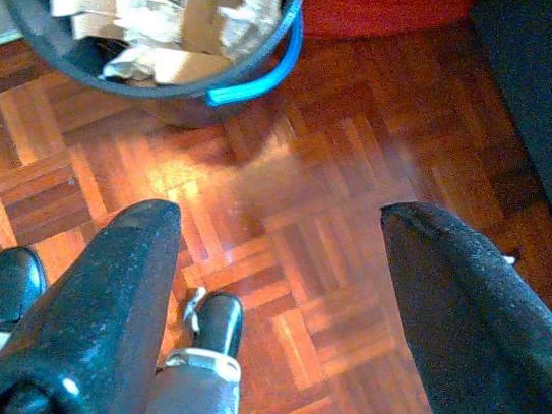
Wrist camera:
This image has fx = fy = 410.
How far into the scene is the point at (37, 171), counting from the camera in millimetres?
638 mm
How far into the scene is the point at (195, 4), counting from the camera in millimetres?
472 mm
How far into the scene is the point at (175, 40), counting from the camera in millimetres?
498 mm
How far into the scene is the blue handle at (269, 80), counting from the camera in millimetres?
435 mm
How far into the scene is the point at (362, 296), counting from the camera in millimetres?
669 mm
How far into the scene is the point at (32, 166), counting from the camera in millimetres?
638 mm
